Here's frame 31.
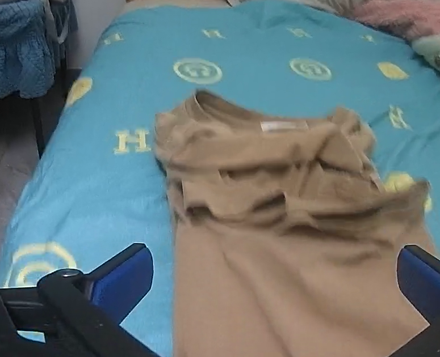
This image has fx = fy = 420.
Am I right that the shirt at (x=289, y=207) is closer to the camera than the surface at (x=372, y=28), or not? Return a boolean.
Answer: True
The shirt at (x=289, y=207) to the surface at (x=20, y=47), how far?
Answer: Approx. 79.7 centimeters.
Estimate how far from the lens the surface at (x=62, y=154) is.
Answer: Approx. 47.3 centimeters.
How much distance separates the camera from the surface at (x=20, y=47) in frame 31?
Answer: Approx. 86.1 centimeters.
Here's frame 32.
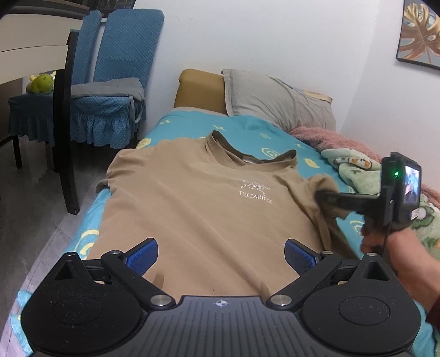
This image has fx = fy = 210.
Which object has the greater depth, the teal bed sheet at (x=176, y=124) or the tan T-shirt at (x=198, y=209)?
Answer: The teal bed sheet.
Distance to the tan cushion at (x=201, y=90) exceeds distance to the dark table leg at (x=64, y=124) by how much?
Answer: Approx. 44.1 centimeters.
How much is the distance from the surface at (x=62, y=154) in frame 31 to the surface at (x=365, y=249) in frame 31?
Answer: Approx. 34.6 centimeters.
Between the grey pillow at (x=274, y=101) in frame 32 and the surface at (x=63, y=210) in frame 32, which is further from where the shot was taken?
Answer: The grey pillow at (x=274, y=101) in frame 32.
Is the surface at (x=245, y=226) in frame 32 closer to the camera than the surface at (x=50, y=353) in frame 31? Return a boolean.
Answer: False
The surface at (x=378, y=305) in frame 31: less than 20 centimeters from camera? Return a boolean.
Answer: False
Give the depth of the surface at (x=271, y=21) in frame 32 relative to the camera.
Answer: Approx. 84.1 centimeters.
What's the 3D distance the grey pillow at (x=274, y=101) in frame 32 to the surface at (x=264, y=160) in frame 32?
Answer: Approx. 56.8 centimeters.
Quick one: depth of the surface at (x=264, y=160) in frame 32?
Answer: Approx. 49.9 centimeters.
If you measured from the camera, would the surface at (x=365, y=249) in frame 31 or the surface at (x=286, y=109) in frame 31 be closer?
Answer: The surface at (x=365, y=249) in frame 31.
